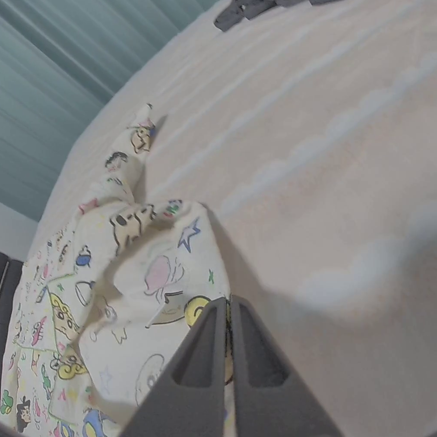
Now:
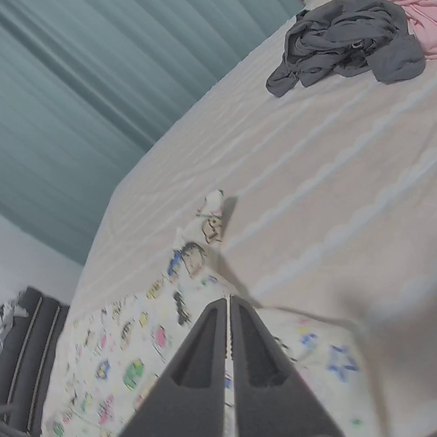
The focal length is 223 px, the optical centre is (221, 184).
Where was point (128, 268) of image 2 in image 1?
[74, 201]
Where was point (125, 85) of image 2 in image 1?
[87, 36]
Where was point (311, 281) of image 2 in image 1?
[212, 161]
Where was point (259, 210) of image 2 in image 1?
[183, 118]
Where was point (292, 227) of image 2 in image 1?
[206, 123]
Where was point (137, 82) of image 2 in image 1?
[100, 33]
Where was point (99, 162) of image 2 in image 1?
[60, 117]
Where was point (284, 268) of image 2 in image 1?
[192, 157]
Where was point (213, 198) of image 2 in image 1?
[142, 112]
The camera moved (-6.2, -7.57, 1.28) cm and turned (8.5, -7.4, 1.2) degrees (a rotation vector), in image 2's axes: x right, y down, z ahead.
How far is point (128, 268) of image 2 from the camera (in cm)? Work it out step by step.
In image 1: (74, 201)
Lens distortion: too large to triangulate
Estimated depth ≈ 46.5 cm
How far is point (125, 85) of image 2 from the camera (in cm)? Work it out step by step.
In image 1: (87, 36)
Lens distortion: too large to triangulate
Estimated depth ≈ 126.7 cm
